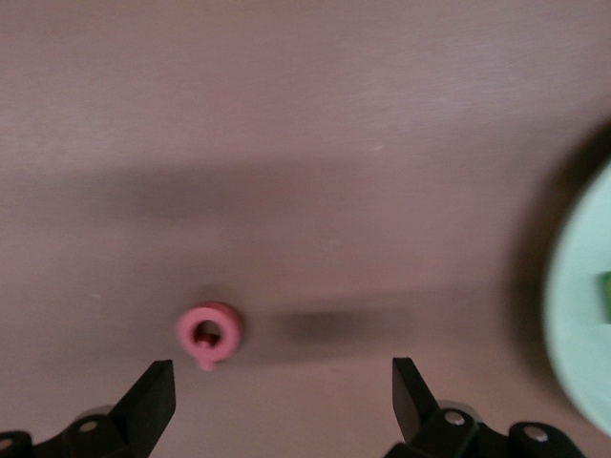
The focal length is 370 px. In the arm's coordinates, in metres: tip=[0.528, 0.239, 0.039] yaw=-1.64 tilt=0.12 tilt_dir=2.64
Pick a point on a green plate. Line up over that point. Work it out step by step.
Green plate: at (576, 314)
Spot straight below the gripper: (291, 319)
Gap right in the picture ≈ 0.149 m
Gap up in the picture ≈ 0.008 m
Picture right, in the arm's axes = (cos(yaw), sin(yaw)) = (cos(-1.64), sin(-1.64)) = (-0.069, -0.998)
Picture up, in the arm's axes = (-sin(yaw), cos(yaw)) = (0.998, -0.069)
Move = gap right * picture right + gap up * picture up = 0.149 * (-0.069, -0.998) + 0.008 * (0.998, -0.069) = (-0.002, -0.149) m
New position = tip + move = (0.528, 0.239) + (-0.002, -0.149) = (0.526, 0.090) m
Length of the move = sqrt((-0.002)^2 + (-0.149)^2) = 0.149 m
Lined up to begin with (within 0.02 m)? 0.149 >= 0.02, so no
